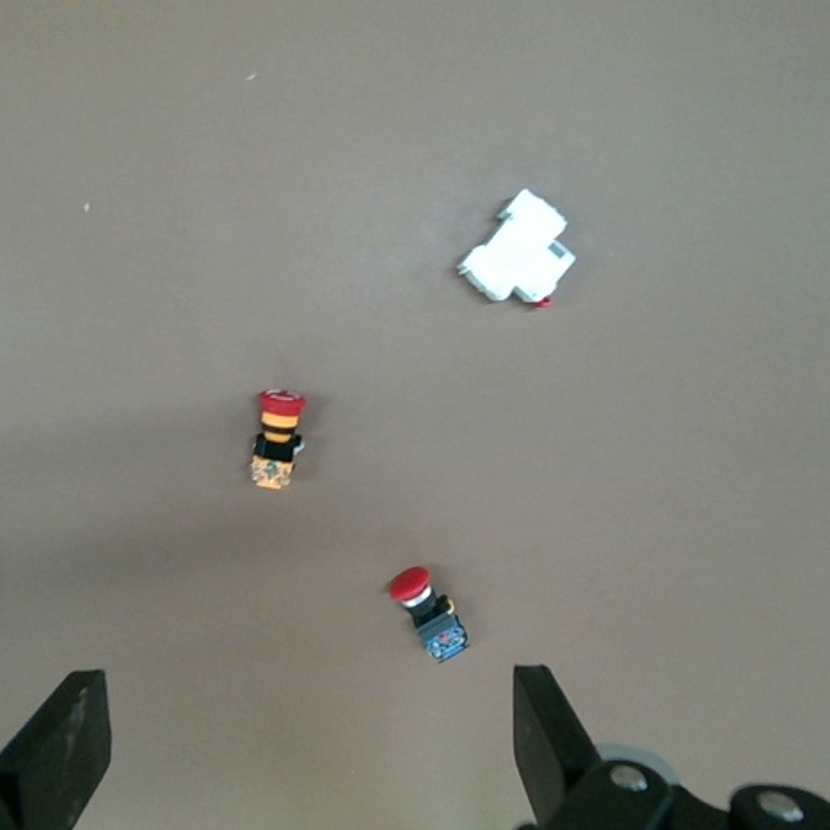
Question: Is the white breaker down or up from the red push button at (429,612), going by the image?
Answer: up

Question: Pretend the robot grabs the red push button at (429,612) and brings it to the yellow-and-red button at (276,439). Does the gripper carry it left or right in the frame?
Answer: left

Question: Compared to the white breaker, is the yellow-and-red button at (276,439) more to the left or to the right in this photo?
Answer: left

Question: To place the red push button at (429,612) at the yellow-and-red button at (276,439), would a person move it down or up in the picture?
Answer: up

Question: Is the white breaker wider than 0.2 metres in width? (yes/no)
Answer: no

